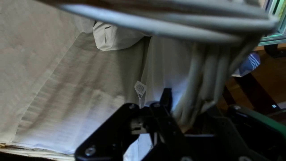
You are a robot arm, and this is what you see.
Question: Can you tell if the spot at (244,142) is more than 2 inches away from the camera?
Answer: Yes

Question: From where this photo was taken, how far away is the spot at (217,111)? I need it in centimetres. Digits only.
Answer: 11.4

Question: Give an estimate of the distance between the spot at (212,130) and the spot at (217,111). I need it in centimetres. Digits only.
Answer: 2.4

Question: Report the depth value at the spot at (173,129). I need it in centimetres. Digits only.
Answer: 9.2

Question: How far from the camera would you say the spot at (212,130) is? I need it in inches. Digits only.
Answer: 3.7

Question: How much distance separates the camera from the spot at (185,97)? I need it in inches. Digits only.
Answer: 4.7

